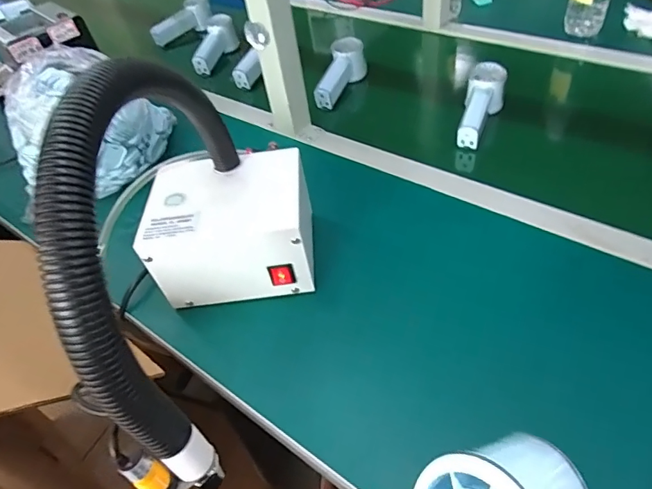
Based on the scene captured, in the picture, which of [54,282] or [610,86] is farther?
[610,86]

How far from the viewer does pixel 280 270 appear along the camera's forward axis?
474 mm

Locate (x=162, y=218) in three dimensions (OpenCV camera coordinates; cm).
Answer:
(-16.2, -2.6, 46.3)

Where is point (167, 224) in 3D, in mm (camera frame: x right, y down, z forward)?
(-154, -20, 455)

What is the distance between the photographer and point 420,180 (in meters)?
0.627

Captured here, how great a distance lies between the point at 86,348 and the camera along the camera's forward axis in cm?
23.5

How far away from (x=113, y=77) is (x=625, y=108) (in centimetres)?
146.7

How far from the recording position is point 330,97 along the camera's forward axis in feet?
2.516

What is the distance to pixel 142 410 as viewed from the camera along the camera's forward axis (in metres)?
0.280

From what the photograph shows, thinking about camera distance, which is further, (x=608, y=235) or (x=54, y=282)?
(x=608, y=235)

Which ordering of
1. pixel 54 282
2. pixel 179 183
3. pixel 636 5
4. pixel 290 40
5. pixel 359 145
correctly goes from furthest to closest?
1. pixel 636 5
2. pixel 359 145
3. pixel 290 40
4. pixel 179 183
5. pixel 54 282

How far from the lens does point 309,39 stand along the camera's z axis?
130.1cm

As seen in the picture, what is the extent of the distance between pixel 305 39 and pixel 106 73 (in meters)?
1.133

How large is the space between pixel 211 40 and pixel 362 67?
12.86 inches

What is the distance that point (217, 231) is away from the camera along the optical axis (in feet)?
1.608

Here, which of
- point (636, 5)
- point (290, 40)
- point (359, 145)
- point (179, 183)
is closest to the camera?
point (179, 183)

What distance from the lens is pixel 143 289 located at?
1.751 ft

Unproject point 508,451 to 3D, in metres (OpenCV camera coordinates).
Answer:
(0.082, 0.093, 0.203)

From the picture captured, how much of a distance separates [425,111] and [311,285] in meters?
0.746

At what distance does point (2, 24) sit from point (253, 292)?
724mm

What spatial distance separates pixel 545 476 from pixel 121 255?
47.1cm

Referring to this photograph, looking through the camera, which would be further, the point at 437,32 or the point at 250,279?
the point at 437,32

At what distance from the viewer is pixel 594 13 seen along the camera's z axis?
0.836 metres
